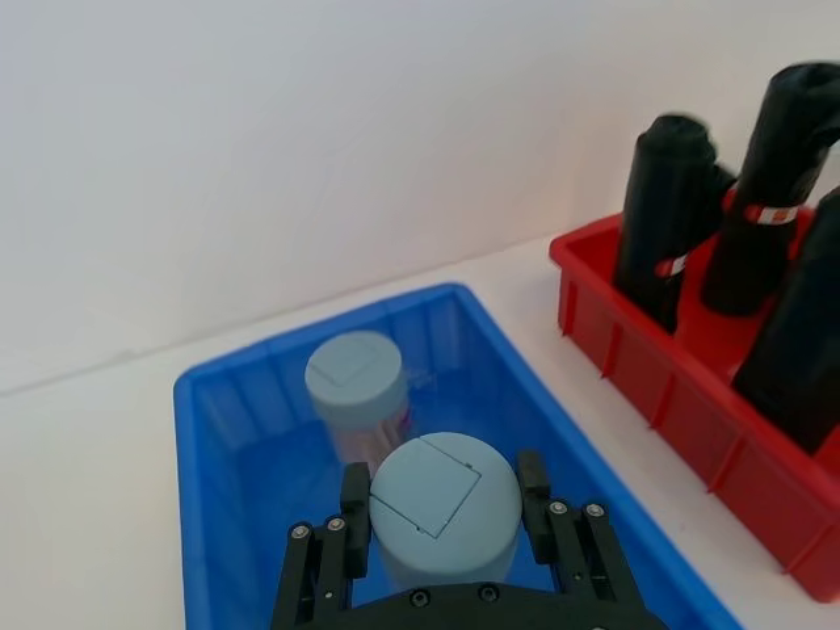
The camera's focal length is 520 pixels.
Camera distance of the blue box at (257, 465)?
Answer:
0.306m
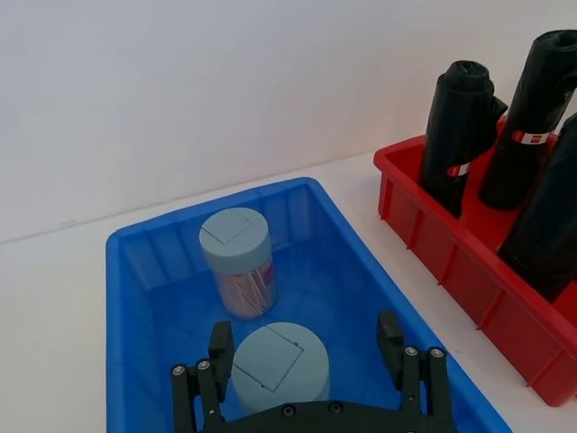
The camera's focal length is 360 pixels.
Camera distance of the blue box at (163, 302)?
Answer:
0.298m
